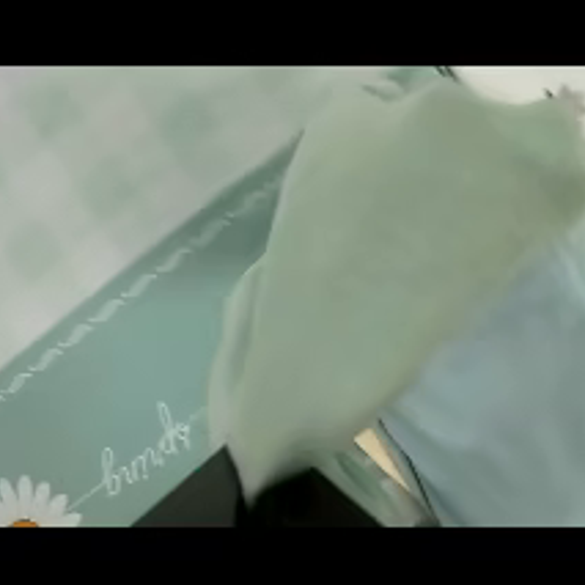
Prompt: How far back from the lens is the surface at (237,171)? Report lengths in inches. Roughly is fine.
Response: 20 inches or so.

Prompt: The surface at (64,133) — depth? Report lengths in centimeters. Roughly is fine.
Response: 51 centimeters or so.

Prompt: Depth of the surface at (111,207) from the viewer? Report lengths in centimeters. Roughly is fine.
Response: Estimated at 52 centimeters.

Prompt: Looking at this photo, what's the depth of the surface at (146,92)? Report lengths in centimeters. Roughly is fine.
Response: 51 centimeters.

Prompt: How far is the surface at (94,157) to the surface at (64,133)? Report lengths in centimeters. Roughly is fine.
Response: Roughly 3 centimeters.

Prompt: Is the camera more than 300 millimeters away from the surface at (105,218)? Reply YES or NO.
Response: YES

